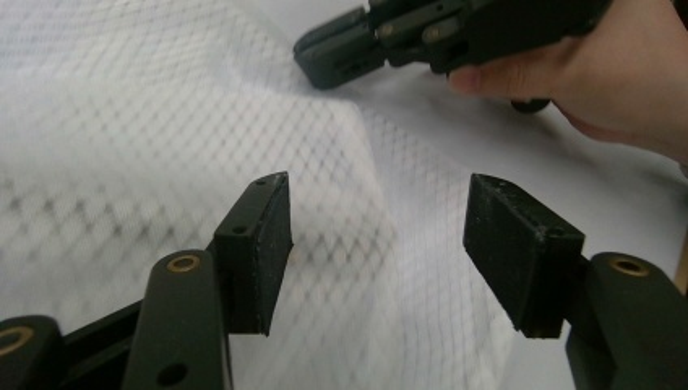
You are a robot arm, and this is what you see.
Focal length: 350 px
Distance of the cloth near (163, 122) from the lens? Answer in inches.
6.2 in
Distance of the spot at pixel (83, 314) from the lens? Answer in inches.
4.4 in
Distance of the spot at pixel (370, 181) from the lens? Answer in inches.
6.9 in
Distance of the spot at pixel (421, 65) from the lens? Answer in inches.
8.9 in
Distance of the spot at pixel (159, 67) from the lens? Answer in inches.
6.7 in
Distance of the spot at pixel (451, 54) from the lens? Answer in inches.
6.0 in
